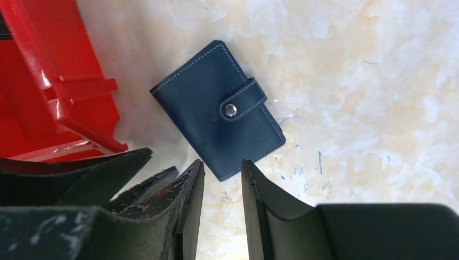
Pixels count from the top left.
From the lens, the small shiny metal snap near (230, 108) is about 20 centimetres away.
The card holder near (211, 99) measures 10 centimetres across.
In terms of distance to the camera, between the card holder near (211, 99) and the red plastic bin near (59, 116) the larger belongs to the card holder.
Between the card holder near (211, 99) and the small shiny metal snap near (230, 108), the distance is 2 centimetres.
